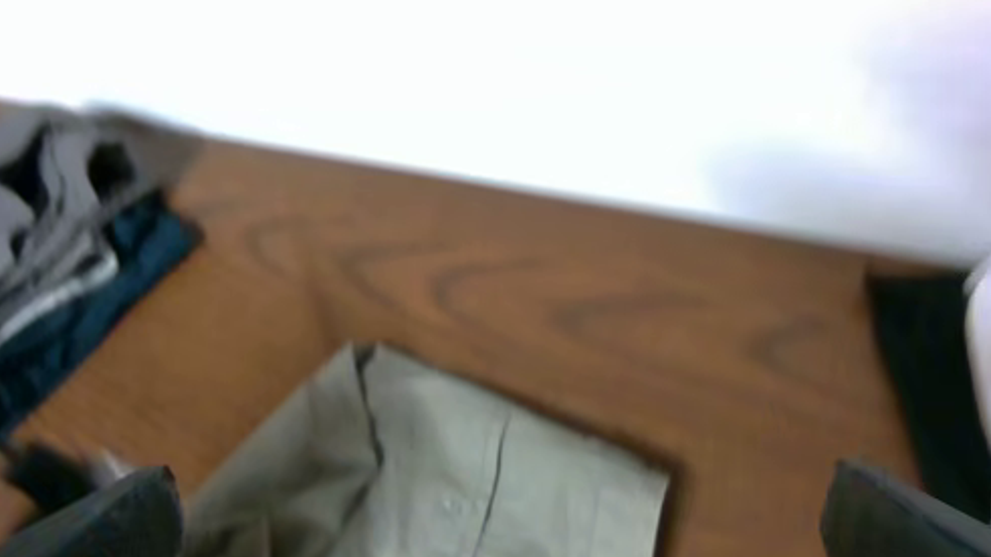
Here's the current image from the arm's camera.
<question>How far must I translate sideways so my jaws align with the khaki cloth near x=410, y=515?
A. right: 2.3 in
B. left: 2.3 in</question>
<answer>B</answer>
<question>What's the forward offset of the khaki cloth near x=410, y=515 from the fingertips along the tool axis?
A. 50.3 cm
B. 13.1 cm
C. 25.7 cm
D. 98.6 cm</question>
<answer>C</answer>
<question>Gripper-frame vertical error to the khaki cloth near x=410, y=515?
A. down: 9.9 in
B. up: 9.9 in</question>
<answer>A</answer>
